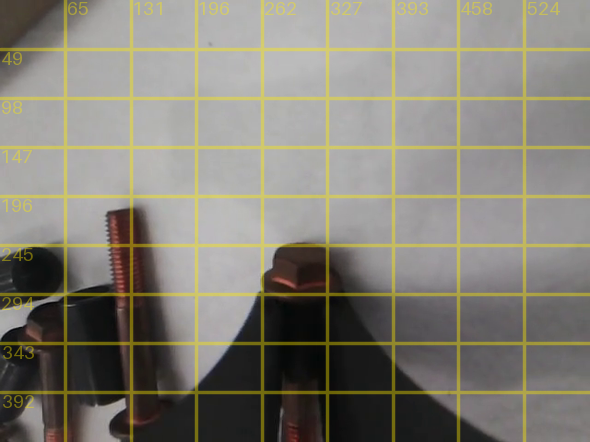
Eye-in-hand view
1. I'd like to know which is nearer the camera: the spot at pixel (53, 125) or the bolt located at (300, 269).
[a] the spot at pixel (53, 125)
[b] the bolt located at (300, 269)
[b] the bolt located at (300, 269)
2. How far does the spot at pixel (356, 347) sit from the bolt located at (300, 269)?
20 mm
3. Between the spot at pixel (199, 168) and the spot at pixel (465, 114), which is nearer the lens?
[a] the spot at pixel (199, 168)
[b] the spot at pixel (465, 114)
[b] the spot at pixel (465, 114)
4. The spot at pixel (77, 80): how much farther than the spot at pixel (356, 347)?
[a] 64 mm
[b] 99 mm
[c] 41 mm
[c] 41 mm
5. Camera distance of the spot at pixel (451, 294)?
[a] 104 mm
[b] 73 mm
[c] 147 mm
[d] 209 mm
[a] 104 mm
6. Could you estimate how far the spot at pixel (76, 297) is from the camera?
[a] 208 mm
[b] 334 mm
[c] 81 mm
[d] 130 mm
[d] 130 mm
